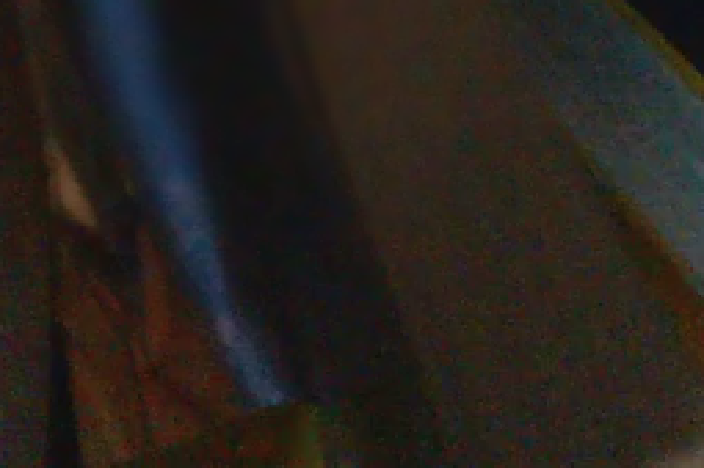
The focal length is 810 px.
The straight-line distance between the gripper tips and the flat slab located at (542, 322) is 3.8 centimetres.
